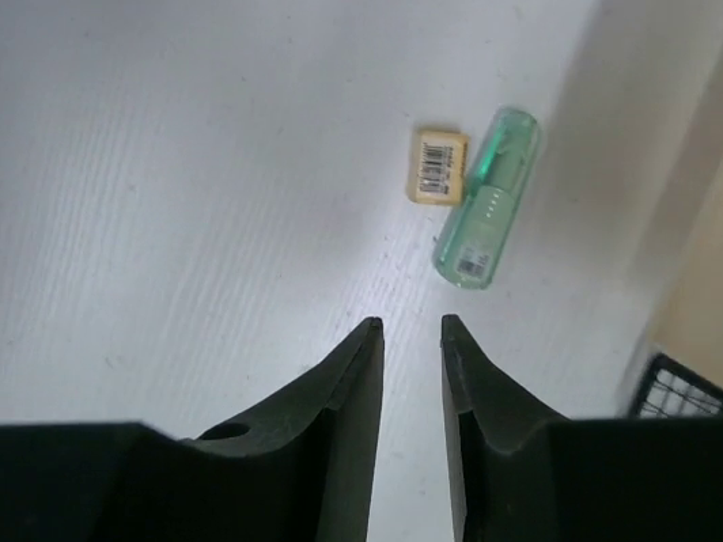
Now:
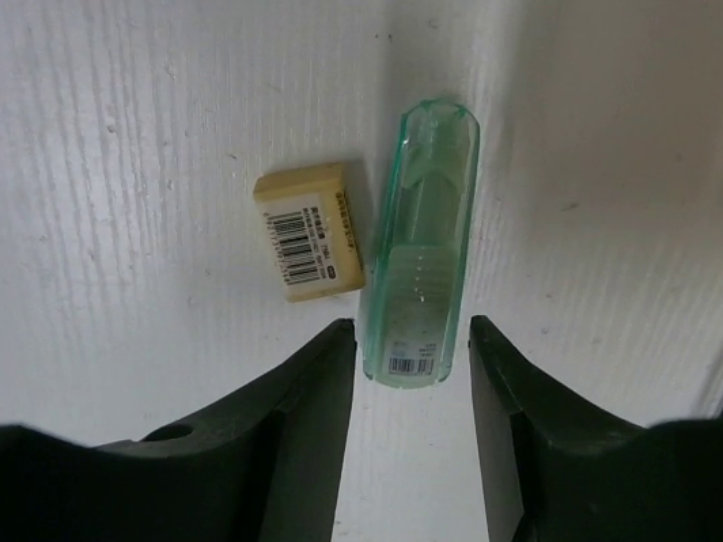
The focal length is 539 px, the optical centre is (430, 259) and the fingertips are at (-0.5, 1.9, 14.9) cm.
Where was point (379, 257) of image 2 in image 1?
[472, 192]
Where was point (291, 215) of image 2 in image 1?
[437, 147]
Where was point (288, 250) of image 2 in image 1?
[428, 168]
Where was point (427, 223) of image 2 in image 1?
[503, 177]
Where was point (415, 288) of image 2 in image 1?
[487, 214]
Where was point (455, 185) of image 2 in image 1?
[522, 159]
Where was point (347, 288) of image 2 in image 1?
[451, 203]
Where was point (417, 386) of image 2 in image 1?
[471, 287]
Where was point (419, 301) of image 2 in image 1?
[487, 222]
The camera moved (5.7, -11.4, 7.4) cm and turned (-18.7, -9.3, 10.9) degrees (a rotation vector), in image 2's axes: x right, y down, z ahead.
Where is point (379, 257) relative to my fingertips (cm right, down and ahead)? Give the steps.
Same point in image 1: (472, 192)
Lens distortion: small
Corrected for the turn = (472, 192) rotated by (18.7, 9.3, -10.9) degrees = (538, -22)
Shift in y = -22 − 257 = -279 px
Pixels from centre = -22 − 259 = -281 px
Depth = (focal length × move down − pixels from centre × move ahead) / shift = (539 × (-11.4) − (-281) × 7.4) / (-279) = (-6144.6 − (-2079.4)) / (-279) = -4065.2 / (-279) = 14.6 cm
Right of the camera = (x − centre x) × depth / focal length = (379 − 430) × 14.6 / 539 = -1.4 cm
Down from the camera = (y − centre y) × depth / focal length = (257 − 259) × 14.6 / 539 = -0.1 cm
From the fingertips = (right, down, depth) − fingertips = (-1.4, -0.1, 14.6) − (-0.5, 1.9, 14.9) = (-0.9, -2.0, -0.3) cm
Would the fingertips close on that exact spot? maybe
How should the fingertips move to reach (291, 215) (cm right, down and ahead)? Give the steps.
Same point in image 1: (437, 147)
Lens distortion: small
Corrected for the turn = (437, 147) rotated by (18.7, 9.3, -10.9) degrees = (489, -68)
Shift in y = -68 − 215 = -283 px
Pixels from centre = -68 − 259 = -327 px
Depth = (focal length × move down − pixels from centre × move ahead) / shift = (539 × (-11.4) − (-327) × 7.4) / (-283) = (-6144.6 − (-2419.8)) / (-283) = -3724.8 / (-283) = 13.2 cm
Right of the camera = (x − centre x) × depth / focal length = (291 − 430) × 13.2 / 539 = -3.4 cm
Down from the camera = (y − centre y) × depth / focal length = (215 − 259) × 13.2 / 539 = -1.1 cm
From the fingertips = (right, down, depth) − fingertips = (-3.4, -1.1, 13.2) − (-0.5, 1.9, 14.9) = (-2.9, -3.0, -1.7) cm
Would the fingertips close on that exact spot? no
